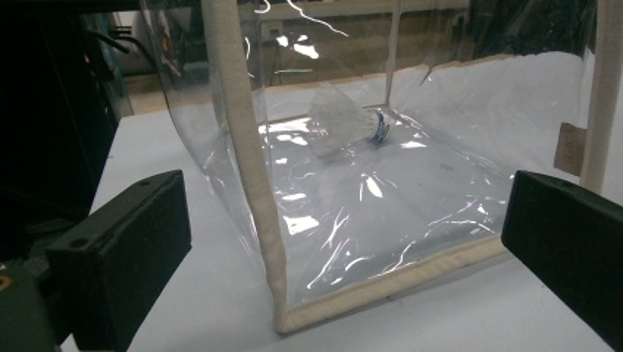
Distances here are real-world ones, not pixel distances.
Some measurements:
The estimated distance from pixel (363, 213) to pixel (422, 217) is four centimetres.
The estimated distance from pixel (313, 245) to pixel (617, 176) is twenty-five centimetres.
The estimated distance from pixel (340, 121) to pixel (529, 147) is nineteen centimetres.
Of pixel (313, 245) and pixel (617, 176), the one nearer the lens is pixel (313, 245).
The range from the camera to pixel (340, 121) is thirty-six centimetres.
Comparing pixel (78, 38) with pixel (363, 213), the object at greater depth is pixel (78, 38).
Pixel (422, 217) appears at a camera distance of twenty-one centimetres.
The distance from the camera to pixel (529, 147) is twenty-nine centimetres.
